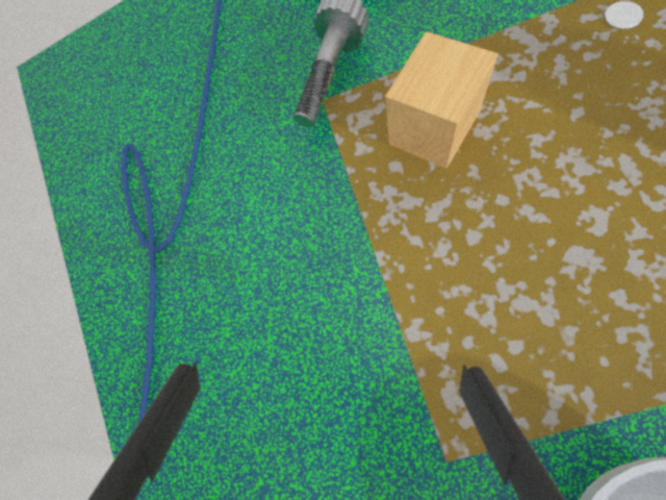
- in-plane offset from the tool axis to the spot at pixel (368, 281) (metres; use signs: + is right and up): (0.024, 0.005)
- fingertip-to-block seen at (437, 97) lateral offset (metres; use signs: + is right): 0.058
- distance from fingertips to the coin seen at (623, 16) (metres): 0.299
